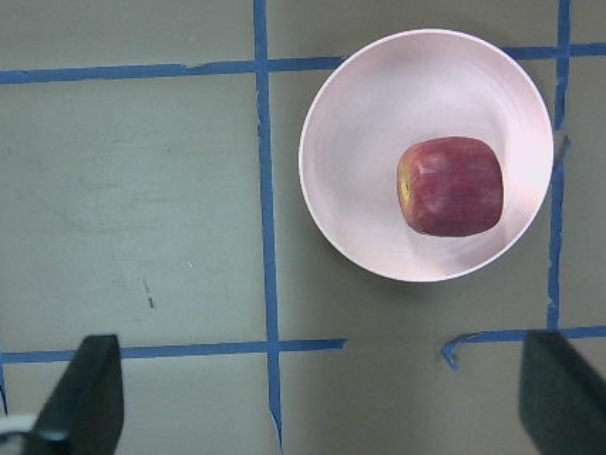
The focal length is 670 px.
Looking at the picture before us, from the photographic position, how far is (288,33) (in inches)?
20.17

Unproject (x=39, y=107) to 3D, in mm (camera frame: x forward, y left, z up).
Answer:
(515, 210, 95)

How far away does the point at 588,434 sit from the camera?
118 mm

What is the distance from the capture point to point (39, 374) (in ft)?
1.858

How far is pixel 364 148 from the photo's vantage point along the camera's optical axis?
1.744 feet

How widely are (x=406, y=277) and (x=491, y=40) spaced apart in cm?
19.8

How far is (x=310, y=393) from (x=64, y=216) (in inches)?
10.07

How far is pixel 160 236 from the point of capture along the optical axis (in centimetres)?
54.5

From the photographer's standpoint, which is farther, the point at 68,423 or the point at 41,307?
the point at 41,307

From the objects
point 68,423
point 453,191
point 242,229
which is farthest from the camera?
point 242,229

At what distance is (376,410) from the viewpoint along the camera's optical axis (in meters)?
0.590

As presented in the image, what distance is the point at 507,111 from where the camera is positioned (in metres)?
0.525

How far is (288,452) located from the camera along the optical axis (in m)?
0.595

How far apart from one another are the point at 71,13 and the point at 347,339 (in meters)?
0.347

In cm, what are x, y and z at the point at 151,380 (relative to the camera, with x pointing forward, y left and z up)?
(57.3, 13.0, -13.1)

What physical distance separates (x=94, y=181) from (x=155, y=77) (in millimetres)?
98

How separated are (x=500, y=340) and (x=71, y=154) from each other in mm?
389

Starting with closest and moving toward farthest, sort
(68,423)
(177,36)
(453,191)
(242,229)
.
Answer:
1. (68,423)
2. (453,191)
3. (177,36)
4. (242,229)

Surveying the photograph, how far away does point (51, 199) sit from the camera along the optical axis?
1.747 ft

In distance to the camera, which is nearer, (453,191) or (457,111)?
(453,191)

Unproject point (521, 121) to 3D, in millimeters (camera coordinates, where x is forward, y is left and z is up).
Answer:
(523, -170, 83)

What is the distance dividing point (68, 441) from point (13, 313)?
1.607 feet
